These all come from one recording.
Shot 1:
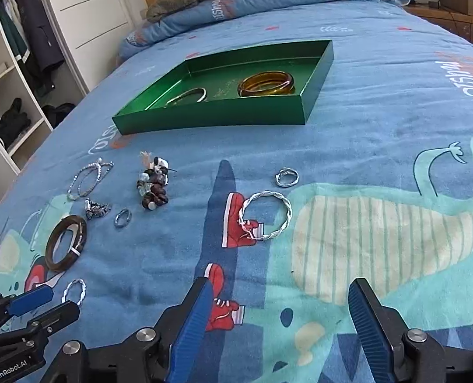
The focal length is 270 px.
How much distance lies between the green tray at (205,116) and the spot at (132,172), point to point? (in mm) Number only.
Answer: 110
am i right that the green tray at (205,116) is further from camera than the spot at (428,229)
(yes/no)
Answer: yes
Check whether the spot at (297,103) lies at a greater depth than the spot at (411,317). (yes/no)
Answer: yes
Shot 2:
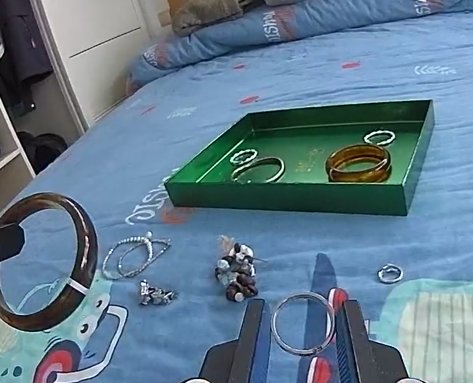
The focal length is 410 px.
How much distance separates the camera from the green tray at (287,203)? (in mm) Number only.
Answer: 422
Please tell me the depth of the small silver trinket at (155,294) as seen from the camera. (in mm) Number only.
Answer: 383
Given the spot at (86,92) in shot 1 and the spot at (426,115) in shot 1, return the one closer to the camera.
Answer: spot at (426,115) in shot 1
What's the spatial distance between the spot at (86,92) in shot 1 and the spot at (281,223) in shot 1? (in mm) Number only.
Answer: 1719
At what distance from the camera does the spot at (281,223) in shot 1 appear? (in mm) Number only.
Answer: 191
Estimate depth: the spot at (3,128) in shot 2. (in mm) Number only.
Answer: 1423
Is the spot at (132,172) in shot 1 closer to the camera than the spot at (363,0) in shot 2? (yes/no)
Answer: yes
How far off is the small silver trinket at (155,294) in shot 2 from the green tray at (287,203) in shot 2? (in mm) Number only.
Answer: 164
